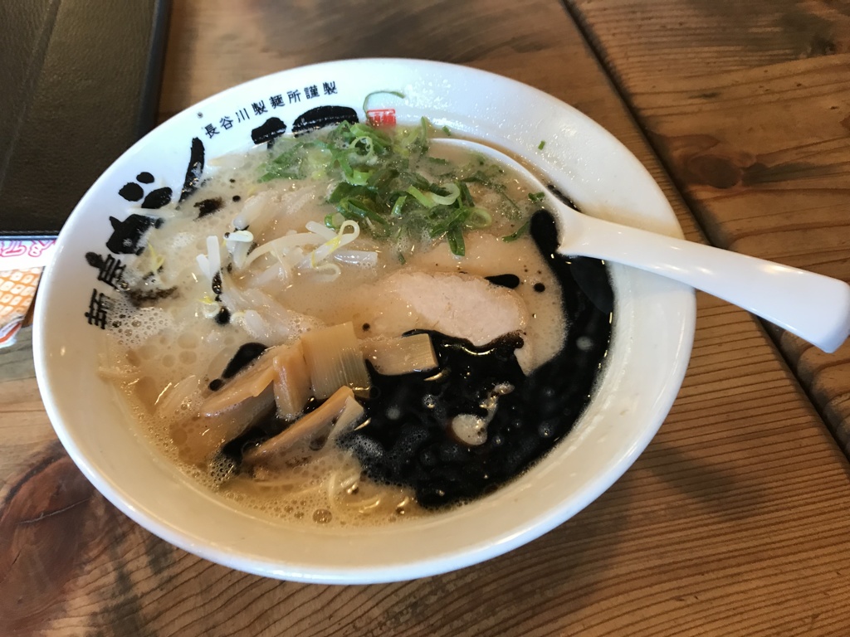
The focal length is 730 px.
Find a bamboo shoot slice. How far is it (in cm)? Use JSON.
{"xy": [304, 427], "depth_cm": 22.3}
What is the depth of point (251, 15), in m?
0.364
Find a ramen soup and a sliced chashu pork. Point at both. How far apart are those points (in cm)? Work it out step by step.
Ramen soup: pixel (356, 328), depth: about 26.0 cm
Sliced chashu pork: pixel (445, 308), depth: about 26.0 cm
Gap in the image plane: about 3.2 cm
Depth gap = 26.0 - 26.0 = 0.0 cm
Total distance = sqrt(gap in the image plane^2 + depth gap^2) = sqrt(3.2^2 + 0.0^2) = 3.2 cm
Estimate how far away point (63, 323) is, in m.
0.229
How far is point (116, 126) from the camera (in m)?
0.304
